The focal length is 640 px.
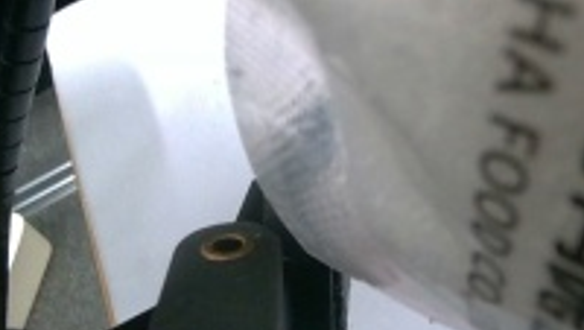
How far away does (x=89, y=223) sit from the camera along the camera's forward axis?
0.941ft

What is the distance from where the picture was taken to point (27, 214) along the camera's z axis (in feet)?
4.16

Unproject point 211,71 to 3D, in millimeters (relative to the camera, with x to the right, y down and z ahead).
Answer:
(-37, -45, 311)

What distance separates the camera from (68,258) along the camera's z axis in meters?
1.19

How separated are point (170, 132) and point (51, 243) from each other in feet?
3.28

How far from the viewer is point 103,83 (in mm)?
334

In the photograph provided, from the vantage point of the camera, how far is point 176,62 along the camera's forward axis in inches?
12.73

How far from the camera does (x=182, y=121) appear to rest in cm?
30.0

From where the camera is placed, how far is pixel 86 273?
115.5cm

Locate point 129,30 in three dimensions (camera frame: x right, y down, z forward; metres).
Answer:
(-0.085, -0.073, 0.351)

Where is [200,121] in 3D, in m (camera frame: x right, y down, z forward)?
(-0.040, -0.020, 0.296)

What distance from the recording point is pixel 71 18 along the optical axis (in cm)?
37.5

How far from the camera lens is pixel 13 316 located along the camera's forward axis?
111.1 cm
